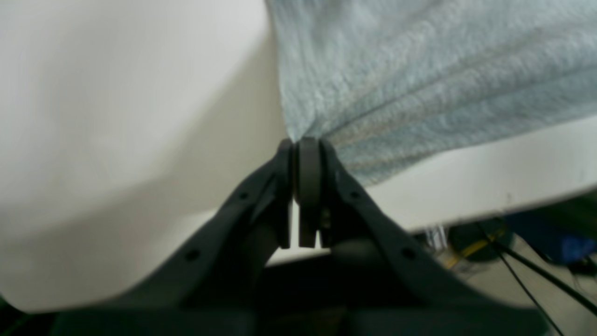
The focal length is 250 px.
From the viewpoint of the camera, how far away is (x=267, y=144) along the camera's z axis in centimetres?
19.5

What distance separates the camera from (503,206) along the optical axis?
0.602ft

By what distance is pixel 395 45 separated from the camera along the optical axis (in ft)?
0.508

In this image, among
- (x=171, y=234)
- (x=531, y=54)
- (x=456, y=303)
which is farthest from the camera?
(x=171, y=234)

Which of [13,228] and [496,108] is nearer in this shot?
[496,108]

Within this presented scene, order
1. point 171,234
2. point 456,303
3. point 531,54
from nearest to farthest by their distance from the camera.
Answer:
point 456,303 → point 531,54 → point 171,234

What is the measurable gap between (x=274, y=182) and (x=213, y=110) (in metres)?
0.128

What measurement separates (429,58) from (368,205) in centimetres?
12.7

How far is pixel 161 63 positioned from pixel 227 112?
6.3cm

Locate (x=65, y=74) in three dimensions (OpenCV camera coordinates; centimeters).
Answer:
(-19.3, -7.8, 20.1)

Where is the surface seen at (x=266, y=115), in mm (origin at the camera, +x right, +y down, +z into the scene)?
(-28, -41, 191)

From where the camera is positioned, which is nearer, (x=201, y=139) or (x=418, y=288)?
(x=418, y=288)

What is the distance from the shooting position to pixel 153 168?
21.1cm

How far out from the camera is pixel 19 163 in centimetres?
22.0

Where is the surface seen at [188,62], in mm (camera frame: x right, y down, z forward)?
(-87, -81, 190)

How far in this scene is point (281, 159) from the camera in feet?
0.336

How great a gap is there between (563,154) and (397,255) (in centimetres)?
19.5

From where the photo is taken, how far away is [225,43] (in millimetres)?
183

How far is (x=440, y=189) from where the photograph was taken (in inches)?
7.33

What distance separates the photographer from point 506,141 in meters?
0.171

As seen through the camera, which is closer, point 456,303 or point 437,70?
point 456,303

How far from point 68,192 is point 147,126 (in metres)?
0.099

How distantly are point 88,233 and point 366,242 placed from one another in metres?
0.267
